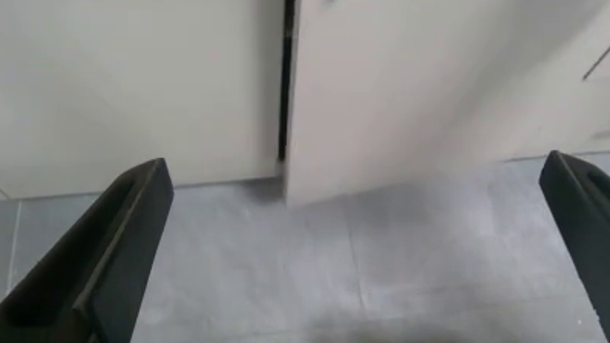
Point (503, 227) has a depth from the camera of 87.3 cm.
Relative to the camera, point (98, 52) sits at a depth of 49.3 cm.
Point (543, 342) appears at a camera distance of 77.9 cm.
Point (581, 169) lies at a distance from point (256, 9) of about 40.9 cm.
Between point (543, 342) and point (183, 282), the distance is 58.5 cm.
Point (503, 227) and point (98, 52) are 70.1 cm apart.
